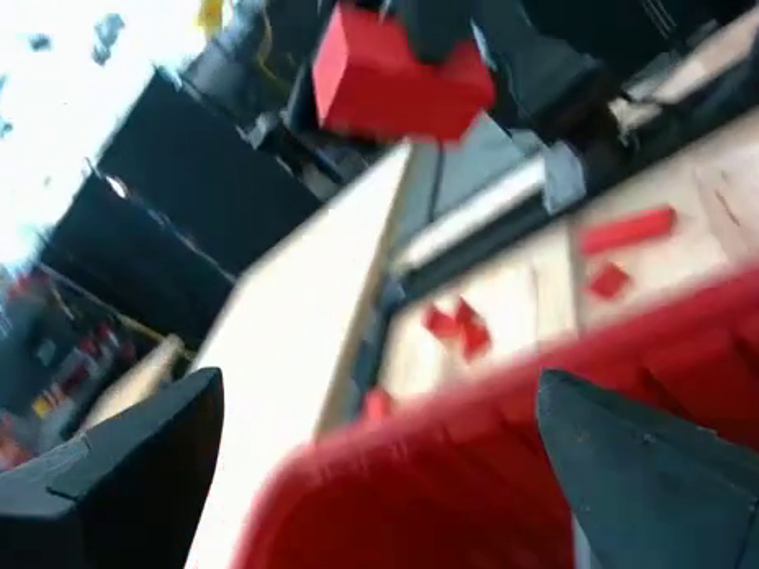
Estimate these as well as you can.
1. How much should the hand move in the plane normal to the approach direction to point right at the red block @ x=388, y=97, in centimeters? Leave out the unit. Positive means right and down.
(1, -6)
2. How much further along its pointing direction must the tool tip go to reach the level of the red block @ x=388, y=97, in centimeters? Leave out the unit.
11
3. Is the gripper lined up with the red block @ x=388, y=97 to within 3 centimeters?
Nope
